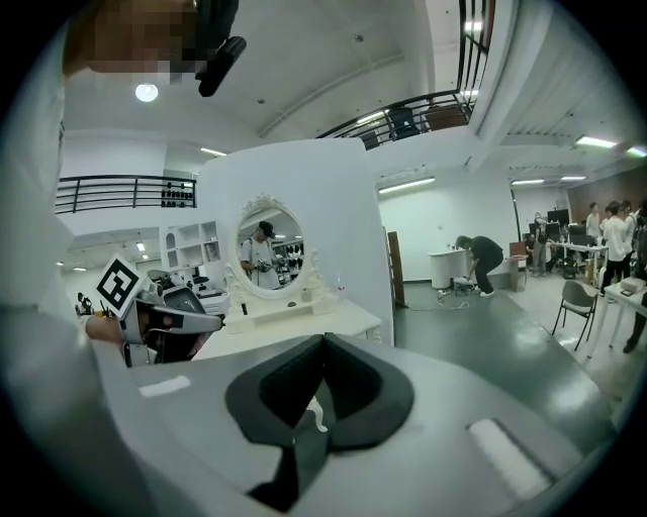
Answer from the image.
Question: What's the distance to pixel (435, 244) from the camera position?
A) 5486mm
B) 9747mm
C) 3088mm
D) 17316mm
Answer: C

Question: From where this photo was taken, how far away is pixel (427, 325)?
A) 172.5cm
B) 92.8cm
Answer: A

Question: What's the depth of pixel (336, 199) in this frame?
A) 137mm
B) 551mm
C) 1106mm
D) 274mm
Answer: C

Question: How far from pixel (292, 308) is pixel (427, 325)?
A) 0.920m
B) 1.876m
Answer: B

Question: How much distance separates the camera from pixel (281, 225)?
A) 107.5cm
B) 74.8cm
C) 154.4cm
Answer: A

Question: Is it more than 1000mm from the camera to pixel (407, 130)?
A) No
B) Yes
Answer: B

